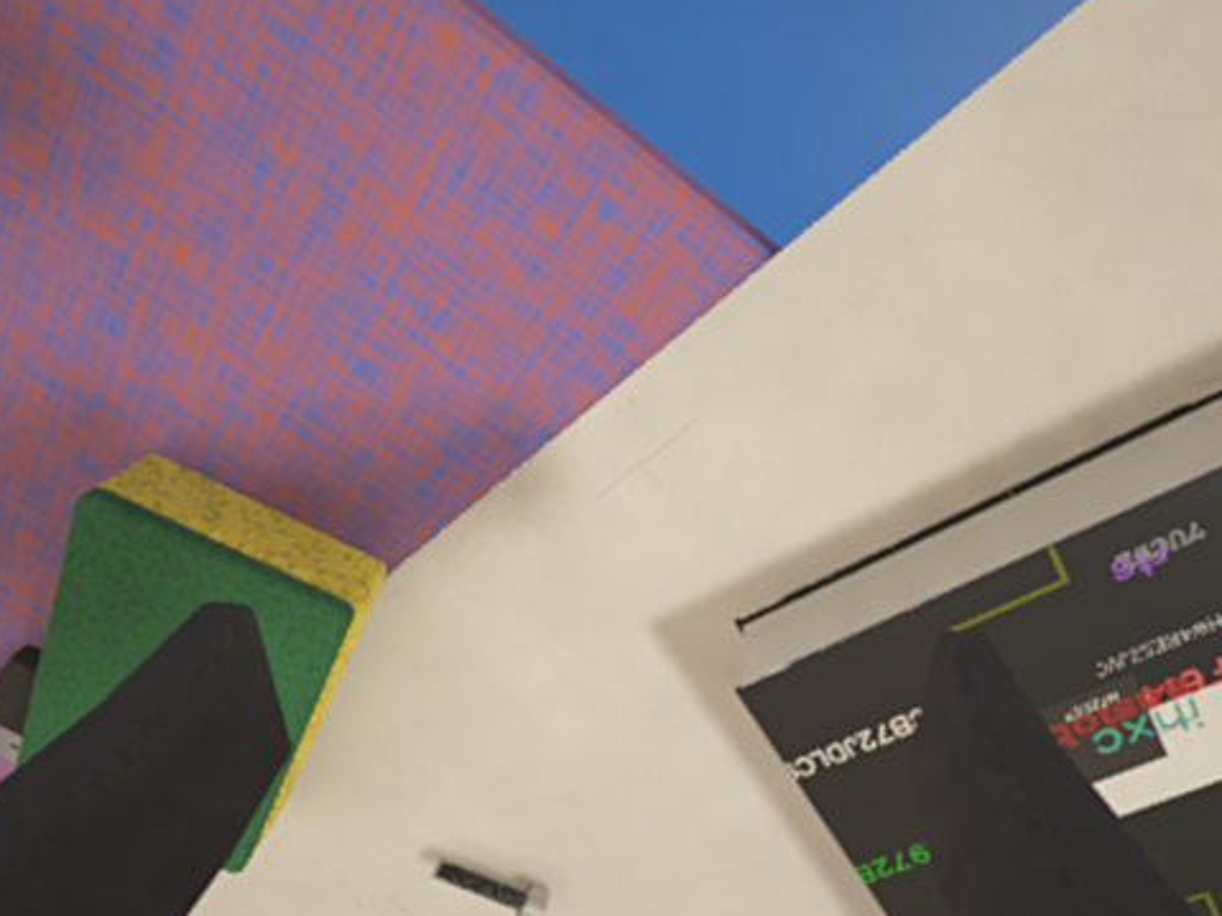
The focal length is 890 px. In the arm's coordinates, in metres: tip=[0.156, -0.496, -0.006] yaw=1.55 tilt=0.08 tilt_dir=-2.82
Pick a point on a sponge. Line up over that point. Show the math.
Sponge: pixel (184, 560)
Where the gripper would land: (654, 442)
Gap right in the picture ≈ -0.091 m
Gap up in the picture ≈ -0.020 m
Picture right, in the arm's axes = (cos(yaw), sin(yaw)) = (cos(1.55), sin(1.55)) = (0.021, 1.000)
Picture up, in the arm's axes = (-sin(yaw), cos(yaw)) = (-1.000, 0.021)
Move = gap right × picture right + gap up × picture up = -0.091 × (0.021, 1.000) + (-0.020) × (-1.000, 0.021) = (0.018, -0.091) m
New position = tip + move = (0.156, -0.496) + (0.018, -0.091) = (0.174, -0.587) m
Length of the move = √(0.018² + (-0.091)²) = 0.093 m
Lined up before moving (within 0.02 m)? 0.093 ≥ 0.02, so no
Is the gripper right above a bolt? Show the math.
Bolt: pixel (501, 891)
Where the gripper would land: (654, 442)
Gap right in the picture ≈ -0.038 m
Gap up in the picture ≈ -0.126 m
Picture right, in the arm's axes = (cos(yaw), sin(yaw)) = (cos(1.55), sin(1.55)) = (0.021, 1.000)
Picture up, in the arm's axes = (-sin(yaw), cos(yaw)) = (-1.000, 0.021)
Move = gap right × picture right + gap up × picture up = -0.038 × (0.021, 1.000) + (-0.126) × (-1.000, 0.021) = (0.125, -0.041) m
New position = tip + move = (0.156, -0.496) + (0.125, -0.041) = (0.281, -0.537) m
Length of the move = √(0.125² + (-0.041)²) = 0.132 m
Lined up (within 0.02 m)? 0.132 ≥ 0.02, so no
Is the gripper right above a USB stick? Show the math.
USB stick: pixel (8, 702)
Where the gripper would land: (654, 442)
Gap right in the picture ≈ -0.157 m
Gap up in the picture ≈ -0.072 m
Picture right, in the arm's axes = (cos(yaw), sin(yaw)) = (cos(1.55), sin(1.55)) = (0.021, 1.000)
Picture up, in the arm's axes = (-sin(yaw), cos(yaw)) = (-1.000, 0.021)
Move = gap right × picture right + gap up × picture up = -0.157 × (0.021, 1.000) + (-0.072) × (-1.000, 0.021) = (0.069, -0.159) m
New position = tip + move = (0.156, -0.496) + (0.069, -0.159) = (0.225, -0.655) m
Length of the move = √(0.069² + (-0.159)²) = 0.173 m
Lined up (within 0.02 m)? 0.173 ≥ 0.02, so no
